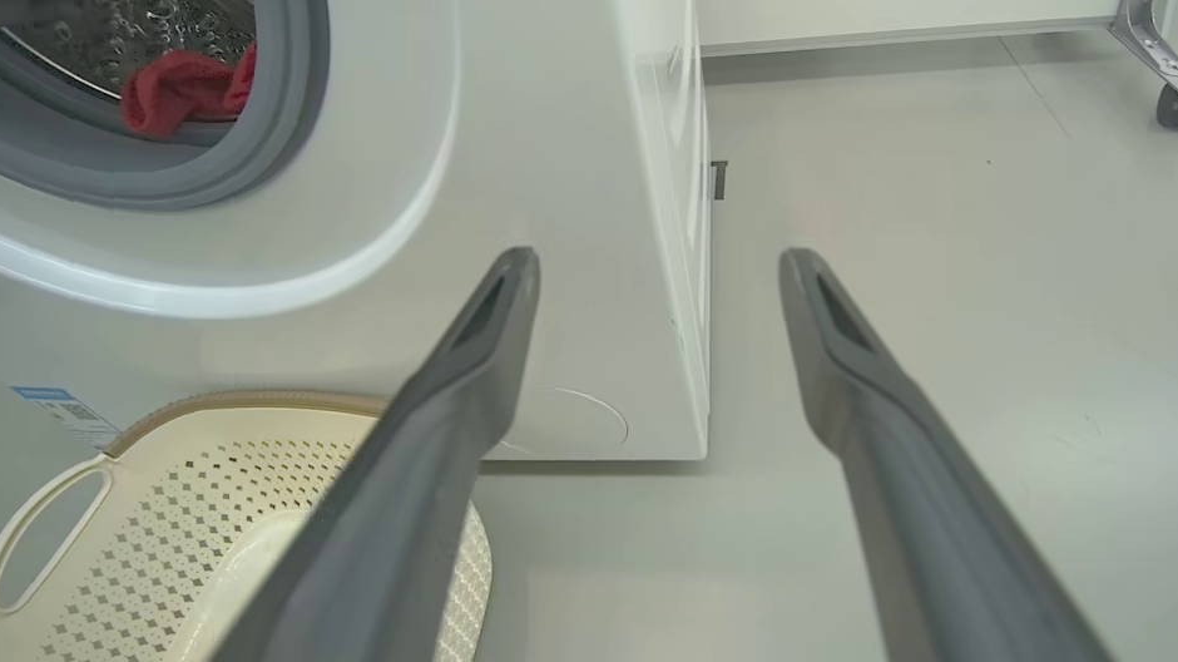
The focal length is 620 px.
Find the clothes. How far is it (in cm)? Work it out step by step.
Location: (183, 92)
Edge pixels: (186, 51), (191, 121)
Apparent size = sqrt((191 - 186)**2 + (121 - 51)**2) = 70 px
Real size ~ 4.6 cm
Depth = focal length * real size / apparent size = 620 * 4.6 / 70 = 40.7 cm
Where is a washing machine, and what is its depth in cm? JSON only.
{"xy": [536, 134], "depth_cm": 28.5}
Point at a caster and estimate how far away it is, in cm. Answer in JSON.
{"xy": [1177, 105], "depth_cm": 69.5}
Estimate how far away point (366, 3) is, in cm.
26.7
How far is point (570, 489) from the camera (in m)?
0.511
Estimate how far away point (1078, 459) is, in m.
0.452
